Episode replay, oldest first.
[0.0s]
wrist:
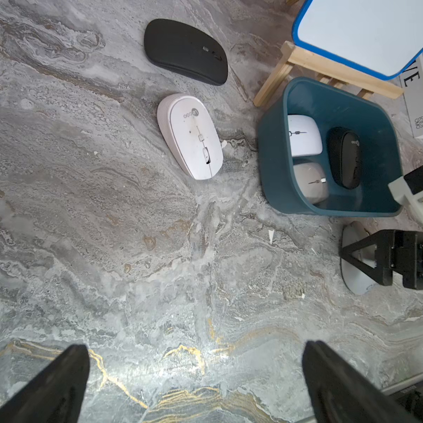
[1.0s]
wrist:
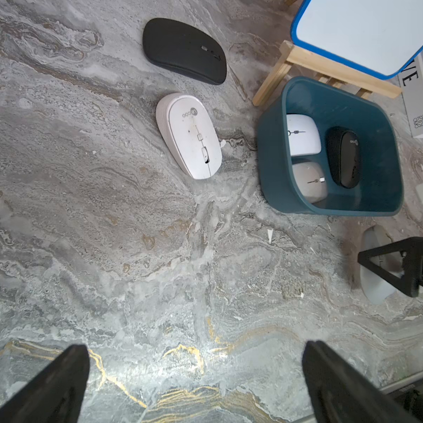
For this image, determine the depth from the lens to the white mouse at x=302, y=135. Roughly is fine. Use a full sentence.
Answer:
The camera is separated from the white mouse at x=302, y=135 by 33 cm.
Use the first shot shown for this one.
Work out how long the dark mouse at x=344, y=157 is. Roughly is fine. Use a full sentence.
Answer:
The physical length of the dark mouse at x=344, y=157 comes to roughly 9 cm.
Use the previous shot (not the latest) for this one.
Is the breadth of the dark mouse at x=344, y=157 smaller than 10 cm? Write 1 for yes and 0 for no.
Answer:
1
